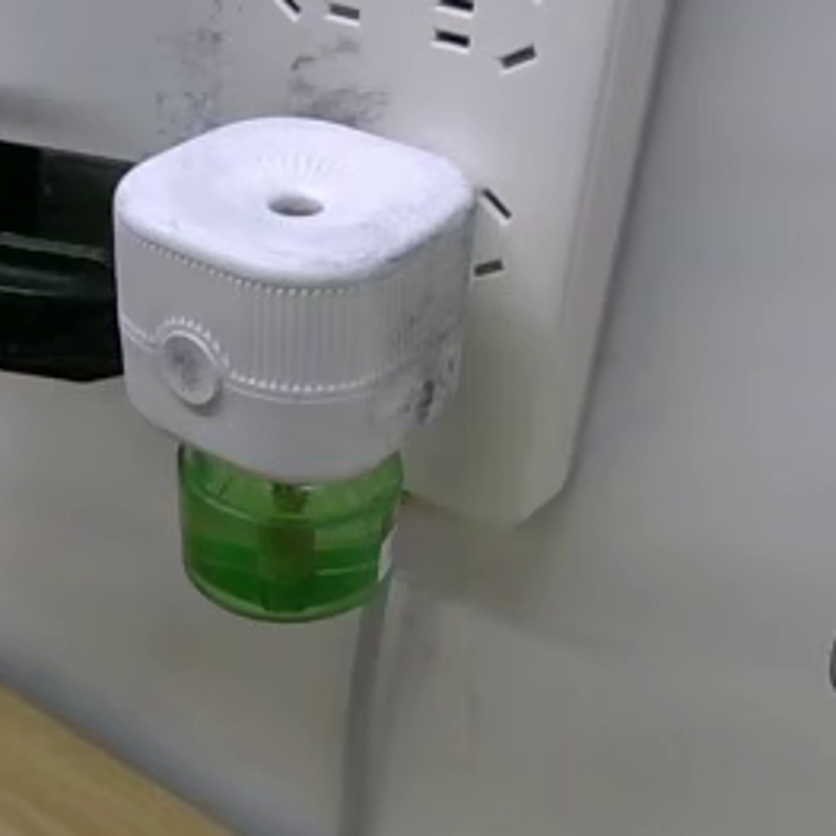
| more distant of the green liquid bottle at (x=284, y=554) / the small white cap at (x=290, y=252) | The green liquid bottle |
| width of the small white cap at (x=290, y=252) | 59 millimetres |
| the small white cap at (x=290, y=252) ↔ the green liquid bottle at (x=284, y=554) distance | 63 millimetres |
